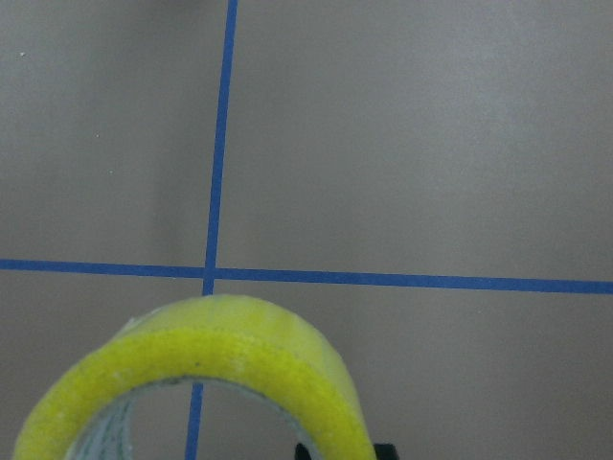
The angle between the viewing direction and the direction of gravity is 15 degrees.
